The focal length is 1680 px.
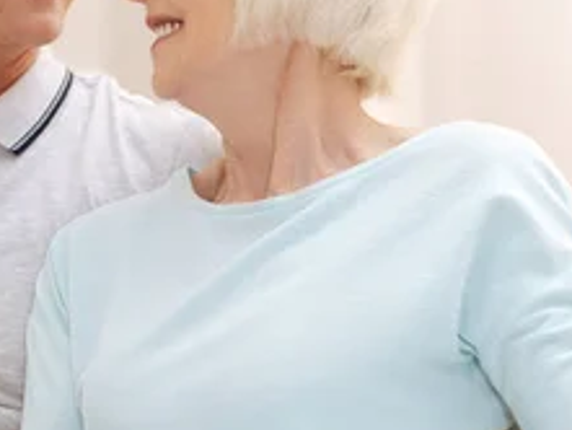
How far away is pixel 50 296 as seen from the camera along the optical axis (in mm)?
1645

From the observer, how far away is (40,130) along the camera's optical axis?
1.82 meters

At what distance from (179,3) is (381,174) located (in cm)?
26

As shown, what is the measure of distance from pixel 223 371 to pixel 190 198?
227 millimetres

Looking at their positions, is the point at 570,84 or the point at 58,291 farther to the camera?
the point at 570,84

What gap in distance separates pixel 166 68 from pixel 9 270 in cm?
29

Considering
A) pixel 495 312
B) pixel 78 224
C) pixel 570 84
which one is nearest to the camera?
pixel 495 312

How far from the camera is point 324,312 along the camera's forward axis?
4.70ft

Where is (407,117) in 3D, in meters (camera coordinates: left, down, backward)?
(-0.16, -0.13, -2.24)

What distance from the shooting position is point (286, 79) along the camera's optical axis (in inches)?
62.3

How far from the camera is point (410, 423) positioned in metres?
1.41

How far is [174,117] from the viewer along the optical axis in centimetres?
185

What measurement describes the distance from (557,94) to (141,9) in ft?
2.58

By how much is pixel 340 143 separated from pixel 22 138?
0.40 meters

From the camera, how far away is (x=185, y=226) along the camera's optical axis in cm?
157

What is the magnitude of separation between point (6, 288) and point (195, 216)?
26 centimetres

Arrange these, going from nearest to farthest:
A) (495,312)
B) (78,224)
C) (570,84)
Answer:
(495,312), (78,224), (570,84)

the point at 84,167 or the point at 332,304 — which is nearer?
the point at 332,304

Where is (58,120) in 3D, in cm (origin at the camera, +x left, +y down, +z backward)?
(25, -10, -184)

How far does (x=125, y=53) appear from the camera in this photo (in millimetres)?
2693

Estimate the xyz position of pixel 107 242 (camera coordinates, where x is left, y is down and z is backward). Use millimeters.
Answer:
(173, 26, -1622)

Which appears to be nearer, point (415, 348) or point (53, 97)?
point (415, 348)

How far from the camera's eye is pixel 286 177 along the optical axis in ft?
5.10
